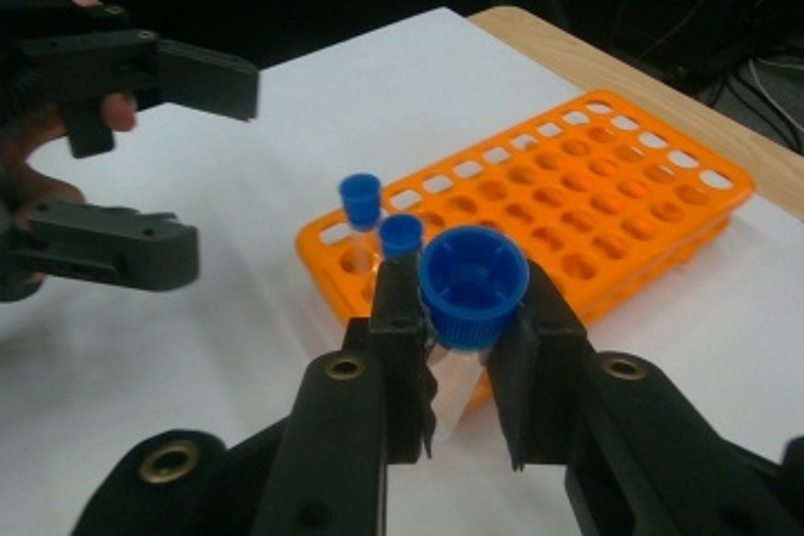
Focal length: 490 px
In a re-render with exponential distance fog, which would show weaker contrast, the blue cap at (472, 264) or the test tube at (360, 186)? The test tube.
To touch the blue cap at (472, 264), would the camera have to travel farther than the test tube is from it? No.
